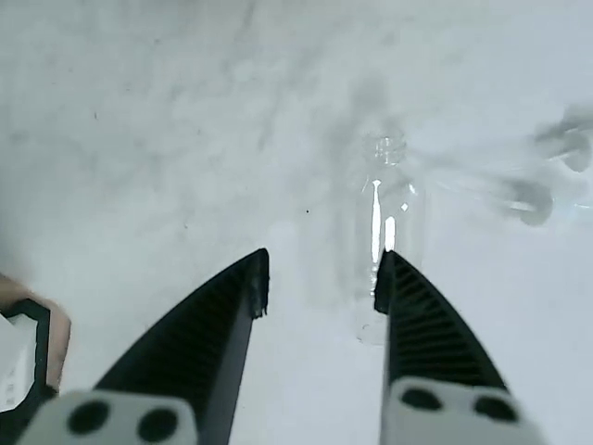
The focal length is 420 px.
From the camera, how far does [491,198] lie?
0.257m

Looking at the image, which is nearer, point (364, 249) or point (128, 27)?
point (128, 27)

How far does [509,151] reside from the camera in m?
0.248

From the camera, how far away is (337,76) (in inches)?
8.58

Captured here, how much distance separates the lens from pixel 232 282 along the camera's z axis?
12.3 cm

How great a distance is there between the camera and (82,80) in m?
0.200

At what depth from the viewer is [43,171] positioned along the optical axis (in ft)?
0.690

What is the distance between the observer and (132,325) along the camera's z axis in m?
0.248

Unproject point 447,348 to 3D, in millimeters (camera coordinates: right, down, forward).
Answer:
(32, 28, 94)

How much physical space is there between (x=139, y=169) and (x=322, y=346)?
0.514 feet

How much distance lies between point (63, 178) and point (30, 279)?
0.062 meters

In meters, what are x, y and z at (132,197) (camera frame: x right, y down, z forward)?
(-0.091, -0.013, 0.222)

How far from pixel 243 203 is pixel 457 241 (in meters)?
0.136

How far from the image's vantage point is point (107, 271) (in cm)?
23.4

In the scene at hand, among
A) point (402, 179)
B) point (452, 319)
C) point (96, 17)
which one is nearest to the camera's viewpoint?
point (452, 319)

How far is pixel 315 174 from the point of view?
234mm

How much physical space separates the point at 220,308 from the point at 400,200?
0.528ft

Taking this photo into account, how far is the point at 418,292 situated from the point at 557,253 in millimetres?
211

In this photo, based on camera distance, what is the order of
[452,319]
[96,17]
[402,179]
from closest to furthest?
[452,319], [96,17], [402,179]

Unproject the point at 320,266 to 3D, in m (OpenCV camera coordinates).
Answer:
(0.009, 0.027, 0.255)

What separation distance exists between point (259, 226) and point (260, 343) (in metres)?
0.079

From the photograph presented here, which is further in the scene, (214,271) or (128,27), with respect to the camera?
(214,271)
